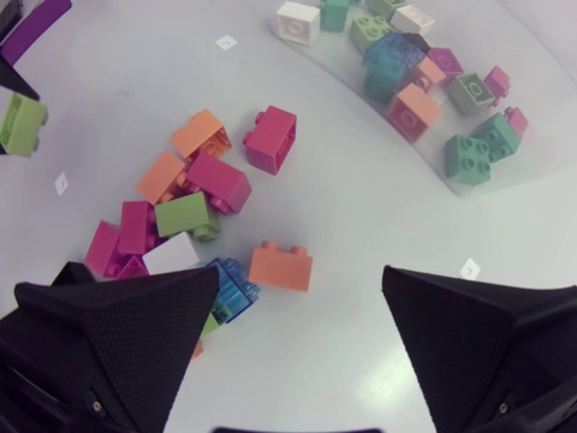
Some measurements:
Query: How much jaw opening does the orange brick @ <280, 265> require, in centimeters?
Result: roughly 2 centimeters
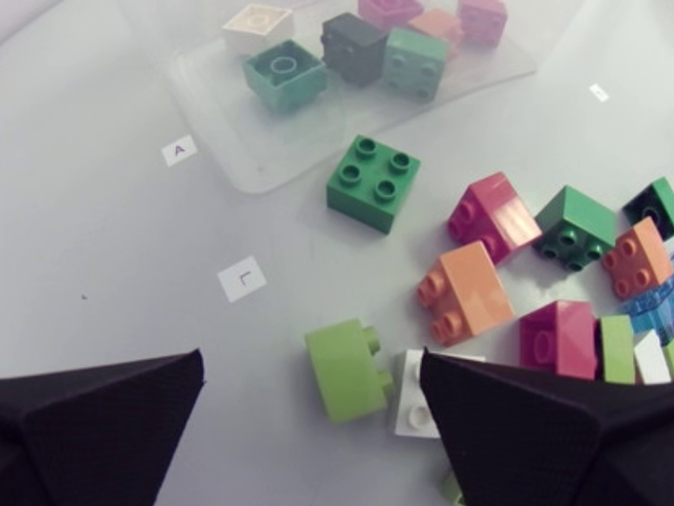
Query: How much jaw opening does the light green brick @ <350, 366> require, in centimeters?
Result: roughly 2 centimeters
